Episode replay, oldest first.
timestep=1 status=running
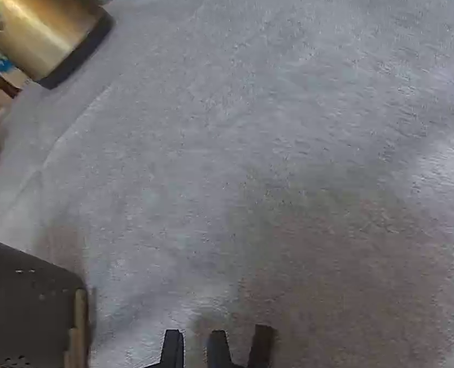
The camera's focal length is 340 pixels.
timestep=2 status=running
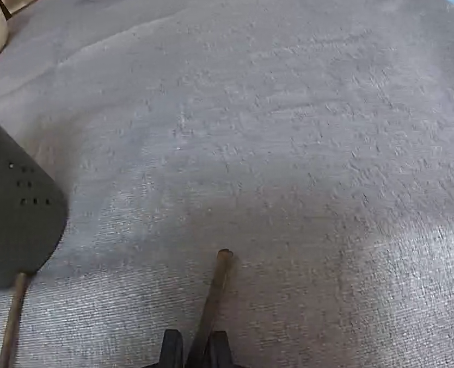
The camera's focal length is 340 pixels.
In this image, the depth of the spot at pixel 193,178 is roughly 163 millimetres.
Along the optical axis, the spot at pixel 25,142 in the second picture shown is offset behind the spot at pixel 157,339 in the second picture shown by 95 millimetres.
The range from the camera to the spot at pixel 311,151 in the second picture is 161 millimetres.
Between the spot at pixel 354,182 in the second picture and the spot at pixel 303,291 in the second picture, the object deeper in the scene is the spot at pixel 354,182 in the second picture.
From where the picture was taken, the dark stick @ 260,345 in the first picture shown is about 126 millimetres away.
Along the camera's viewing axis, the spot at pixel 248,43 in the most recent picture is 229 millimetres out.
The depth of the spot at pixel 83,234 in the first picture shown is 227 millimetres.
